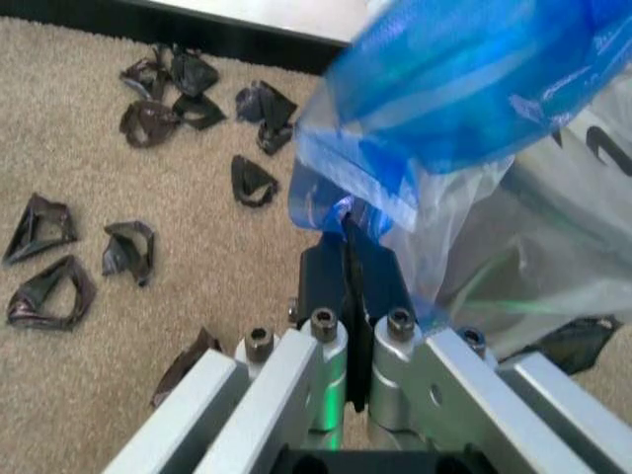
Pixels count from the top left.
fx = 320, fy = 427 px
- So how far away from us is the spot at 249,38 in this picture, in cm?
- Roughly 49.0cm.
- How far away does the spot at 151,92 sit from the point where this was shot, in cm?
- Somewhere near 44.0cm.
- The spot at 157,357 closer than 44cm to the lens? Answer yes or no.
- yes
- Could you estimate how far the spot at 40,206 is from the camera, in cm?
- That's 33.6cm.
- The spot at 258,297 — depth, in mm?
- About 358mm.
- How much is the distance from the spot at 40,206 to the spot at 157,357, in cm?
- They're about 18.0cm apart.
